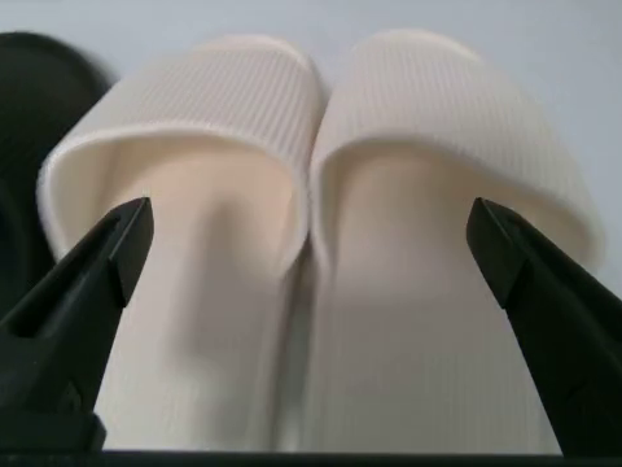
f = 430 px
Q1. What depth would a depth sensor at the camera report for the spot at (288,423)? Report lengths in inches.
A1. 6.3 in

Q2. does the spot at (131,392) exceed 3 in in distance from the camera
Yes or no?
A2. yes

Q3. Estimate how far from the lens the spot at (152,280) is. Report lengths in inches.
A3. 6.4 in

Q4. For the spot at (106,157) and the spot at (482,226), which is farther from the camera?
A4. the spot at (106,157)

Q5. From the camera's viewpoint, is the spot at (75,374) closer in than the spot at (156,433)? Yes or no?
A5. yes

